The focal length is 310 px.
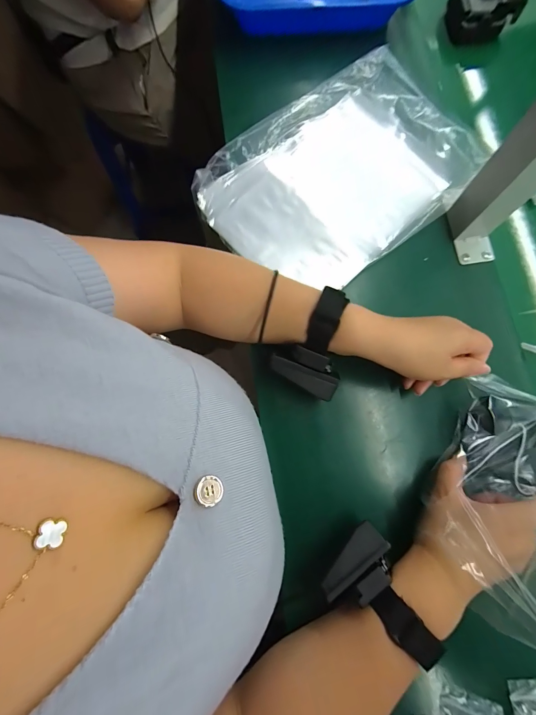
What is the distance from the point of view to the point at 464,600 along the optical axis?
247 mm

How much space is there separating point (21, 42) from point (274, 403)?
2.989 feet

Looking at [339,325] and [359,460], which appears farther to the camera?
[359,460]

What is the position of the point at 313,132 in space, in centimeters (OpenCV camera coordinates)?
(6.0, -29.4, 40.5)

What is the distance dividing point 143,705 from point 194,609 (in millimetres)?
38

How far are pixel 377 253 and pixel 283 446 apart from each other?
0.815 feet

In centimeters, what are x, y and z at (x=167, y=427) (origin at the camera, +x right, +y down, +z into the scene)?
(-6.1, 4.2, 18.6)

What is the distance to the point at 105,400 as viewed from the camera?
17.2 centimetres

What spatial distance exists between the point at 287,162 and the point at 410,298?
0.754 feet

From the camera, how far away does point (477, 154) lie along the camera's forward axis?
369 mm

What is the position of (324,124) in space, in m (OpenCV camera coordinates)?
(0.075, -0.309, 0.411)

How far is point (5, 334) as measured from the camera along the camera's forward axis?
0.15 meters

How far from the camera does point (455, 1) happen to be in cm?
44.3

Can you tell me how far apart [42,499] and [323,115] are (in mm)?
507

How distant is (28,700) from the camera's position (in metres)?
0.12

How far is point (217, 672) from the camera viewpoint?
17.2cm

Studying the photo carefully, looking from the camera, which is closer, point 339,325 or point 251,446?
point 251,446

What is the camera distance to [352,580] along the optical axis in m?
0.25

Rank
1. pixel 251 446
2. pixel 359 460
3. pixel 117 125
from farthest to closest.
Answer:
1. pixel 117 125
2. pixel 359 460
3. pixel 251 446

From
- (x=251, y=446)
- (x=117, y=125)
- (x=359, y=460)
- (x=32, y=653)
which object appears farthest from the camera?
(x=117, y=125)

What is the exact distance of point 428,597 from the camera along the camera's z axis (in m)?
0.24

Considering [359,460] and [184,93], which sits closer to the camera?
[359,460]

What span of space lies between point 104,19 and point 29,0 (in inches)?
5.03
